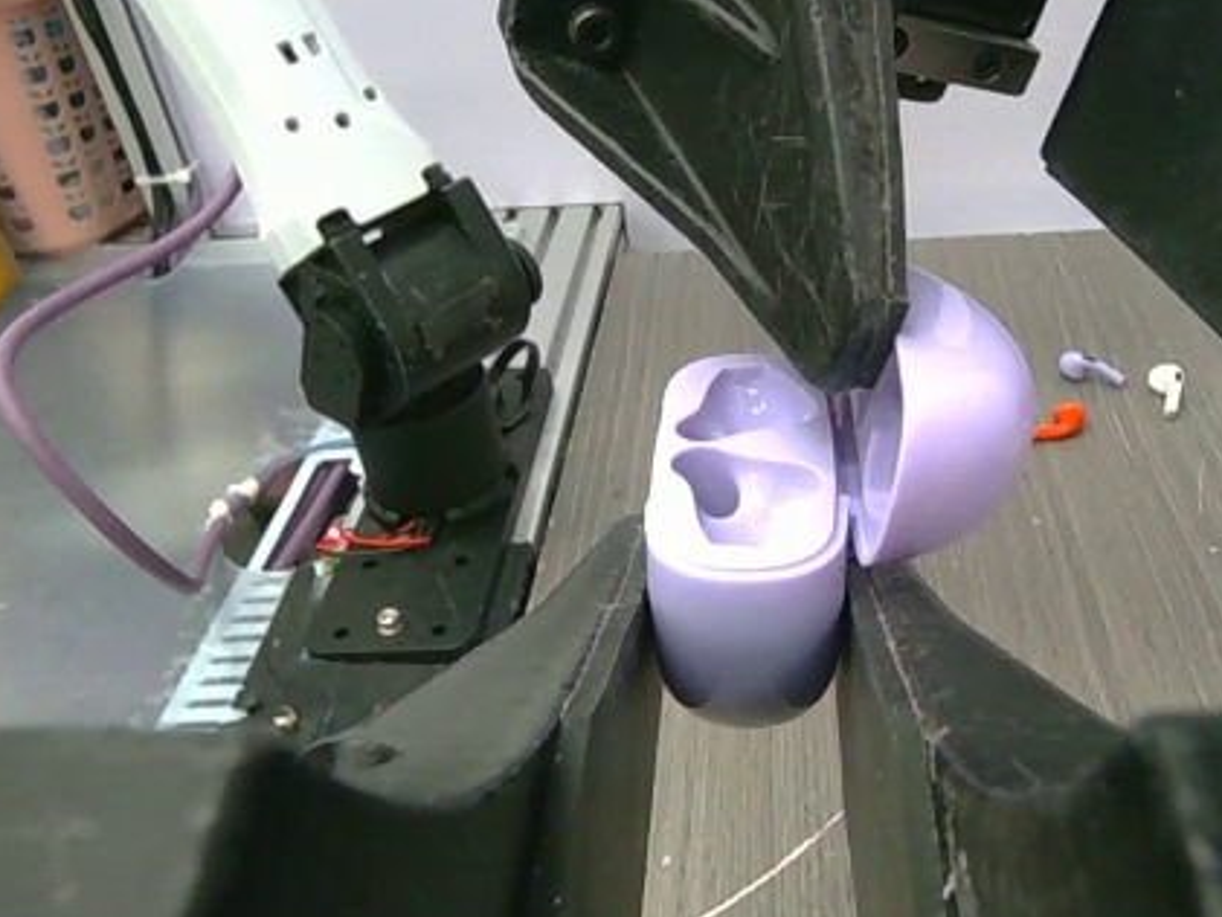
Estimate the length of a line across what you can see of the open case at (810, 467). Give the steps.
Real size ≈ 4.6 cm
Edge pixels: (654, 632), (971, 300)
Size in pixels = √((971 − 654)² + (632 − 300)²) = 459 px
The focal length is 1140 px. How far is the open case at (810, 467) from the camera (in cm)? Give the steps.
Distance = focal length × real size / size in pixels = 1140 × 4.6 / 459 = 11.4 cm
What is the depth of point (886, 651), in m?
0.097
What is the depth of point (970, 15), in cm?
19.5
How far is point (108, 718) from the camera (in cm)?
43.4
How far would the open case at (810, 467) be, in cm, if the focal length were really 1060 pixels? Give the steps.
Distance = focal length × real size / size in pixels = 1060 × 4.6 / 459 = 10.6 cm
